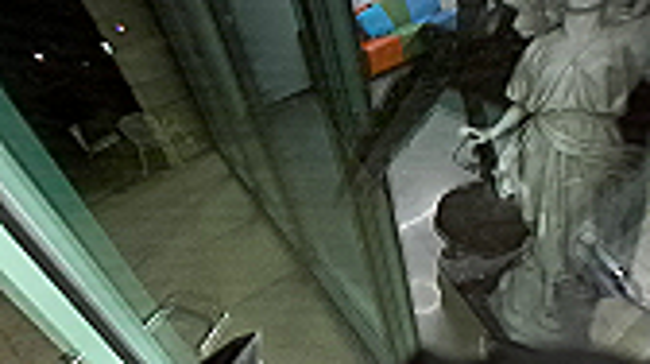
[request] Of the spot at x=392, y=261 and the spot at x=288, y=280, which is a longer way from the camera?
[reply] The spot at x=288, y=280.
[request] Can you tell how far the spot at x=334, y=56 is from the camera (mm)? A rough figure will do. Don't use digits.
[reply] Six hundred eighty-five millimetres.
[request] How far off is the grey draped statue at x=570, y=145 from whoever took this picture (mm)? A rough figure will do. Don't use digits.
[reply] Nine hundred eighty-three millimetres.
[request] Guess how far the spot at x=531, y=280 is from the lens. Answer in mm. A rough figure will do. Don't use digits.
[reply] One thousand two hundred eighty-five millimetres.
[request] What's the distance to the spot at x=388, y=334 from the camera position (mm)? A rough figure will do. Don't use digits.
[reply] One thousand two hundred fifty-two millimetres.
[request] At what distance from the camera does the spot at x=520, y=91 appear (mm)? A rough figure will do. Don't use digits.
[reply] One thousand sixty-one millimetres.
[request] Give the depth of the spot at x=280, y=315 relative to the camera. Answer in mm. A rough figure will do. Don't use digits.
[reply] One thousand eight hundred sixty-three millimetres.
